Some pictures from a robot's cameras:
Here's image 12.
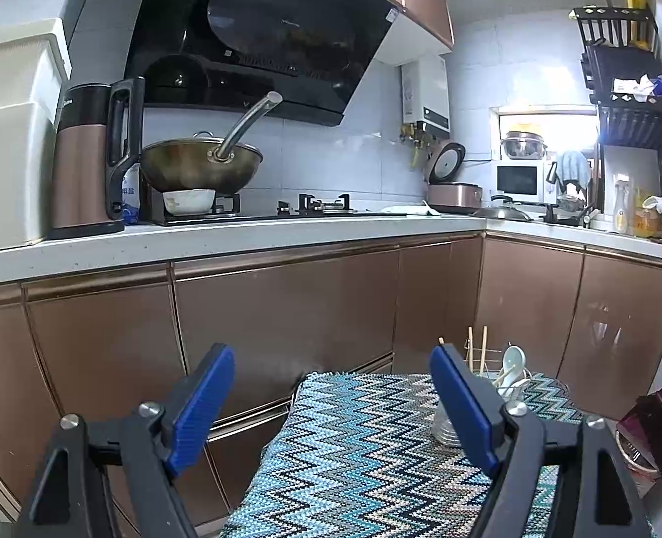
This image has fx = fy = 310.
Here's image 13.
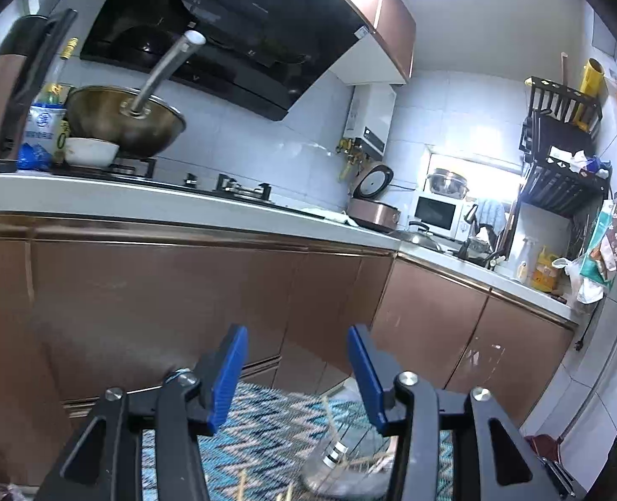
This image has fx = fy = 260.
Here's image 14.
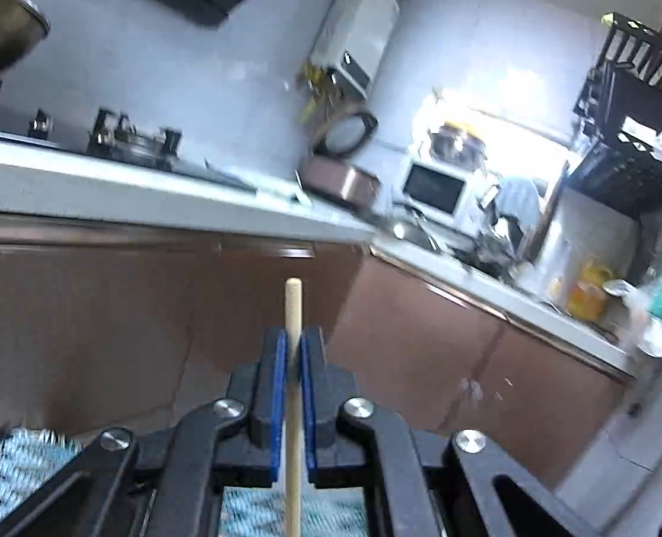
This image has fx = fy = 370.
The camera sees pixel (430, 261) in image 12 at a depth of ninety-one centimetres.
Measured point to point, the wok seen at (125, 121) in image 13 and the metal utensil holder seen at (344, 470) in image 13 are sixty-six centimetres apart.
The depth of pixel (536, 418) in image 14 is eighty-five centimetres.
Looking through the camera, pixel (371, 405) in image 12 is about fifty-five centimetres away.
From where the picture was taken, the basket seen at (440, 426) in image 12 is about forty-three centimetres away.
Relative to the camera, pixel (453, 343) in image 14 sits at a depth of ninety-six centimetres.
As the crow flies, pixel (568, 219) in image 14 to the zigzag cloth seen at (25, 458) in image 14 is one hundred seventy-two centimetres.
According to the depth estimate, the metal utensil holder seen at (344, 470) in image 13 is twenty-three centimetres from the camera.
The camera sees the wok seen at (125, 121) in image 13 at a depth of thirty-six centimetres.
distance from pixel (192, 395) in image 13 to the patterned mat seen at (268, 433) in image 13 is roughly thirty-eight centimetres
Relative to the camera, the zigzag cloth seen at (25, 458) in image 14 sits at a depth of twenty-seven centimetres.
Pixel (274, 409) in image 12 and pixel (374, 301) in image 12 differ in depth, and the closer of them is pixel (274, 409) in image 12.
